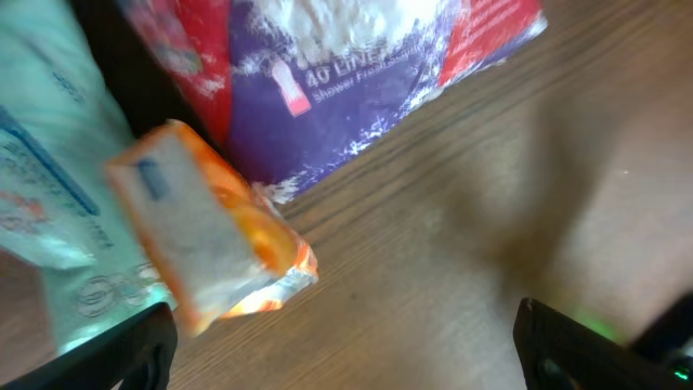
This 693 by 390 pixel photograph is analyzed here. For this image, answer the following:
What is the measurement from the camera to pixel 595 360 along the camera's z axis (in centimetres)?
6.7

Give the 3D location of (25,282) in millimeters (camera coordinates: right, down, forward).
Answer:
(-128, 34, 138)

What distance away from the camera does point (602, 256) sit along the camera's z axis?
295 millimetres

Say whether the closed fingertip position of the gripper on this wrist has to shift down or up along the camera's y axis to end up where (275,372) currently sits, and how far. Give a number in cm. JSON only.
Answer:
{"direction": "down", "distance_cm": 6.5}

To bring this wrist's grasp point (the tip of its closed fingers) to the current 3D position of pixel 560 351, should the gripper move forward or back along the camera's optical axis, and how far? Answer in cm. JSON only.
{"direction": "back", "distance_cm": 2.0}

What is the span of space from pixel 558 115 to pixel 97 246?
0.26 m

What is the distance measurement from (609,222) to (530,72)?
16.0 centimetres

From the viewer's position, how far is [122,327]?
0.252 ft

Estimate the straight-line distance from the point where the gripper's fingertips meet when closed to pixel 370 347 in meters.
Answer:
0.14

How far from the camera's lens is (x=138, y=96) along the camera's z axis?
0.451ft

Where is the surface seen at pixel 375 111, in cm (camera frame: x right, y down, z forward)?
(0.9, -2.9, 11.9)

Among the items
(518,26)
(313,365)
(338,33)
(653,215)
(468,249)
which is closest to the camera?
(338,33)

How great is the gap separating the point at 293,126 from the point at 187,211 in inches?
1.62

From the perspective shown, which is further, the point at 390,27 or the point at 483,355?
the point at 483,355

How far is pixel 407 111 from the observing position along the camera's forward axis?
12.7 cm

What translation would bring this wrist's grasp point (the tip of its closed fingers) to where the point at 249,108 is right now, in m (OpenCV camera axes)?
(-0.029, -0.060, 0.010)

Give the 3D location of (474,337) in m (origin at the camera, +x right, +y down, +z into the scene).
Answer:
(0.093, 0.103, 0.255)

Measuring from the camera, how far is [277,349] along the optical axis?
0.19 metres

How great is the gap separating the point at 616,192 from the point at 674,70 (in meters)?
0.10

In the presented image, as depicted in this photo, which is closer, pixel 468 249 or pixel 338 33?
pixel 338 33

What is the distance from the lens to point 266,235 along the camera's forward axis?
9.6 centimetres

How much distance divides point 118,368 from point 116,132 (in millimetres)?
68

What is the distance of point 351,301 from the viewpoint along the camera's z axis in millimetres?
203

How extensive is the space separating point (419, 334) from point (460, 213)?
84mm

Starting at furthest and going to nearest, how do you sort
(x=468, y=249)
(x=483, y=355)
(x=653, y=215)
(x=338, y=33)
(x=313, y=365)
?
(x=653, y=215), (x=483, y=355), (x=468, y=249), (x=313, y=365), (x=338, y=33)

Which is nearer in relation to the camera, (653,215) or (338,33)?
(338,33)

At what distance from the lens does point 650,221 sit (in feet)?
1.02
